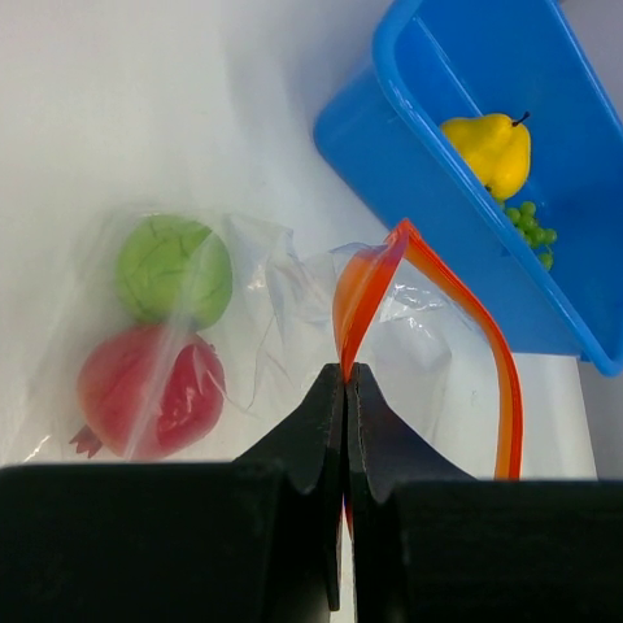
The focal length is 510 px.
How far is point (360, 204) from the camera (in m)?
0.47
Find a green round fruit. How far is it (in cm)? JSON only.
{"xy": [173, 260], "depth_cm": 29.0}
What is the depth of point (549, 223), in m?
0.67
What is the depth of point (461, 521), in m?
0.03
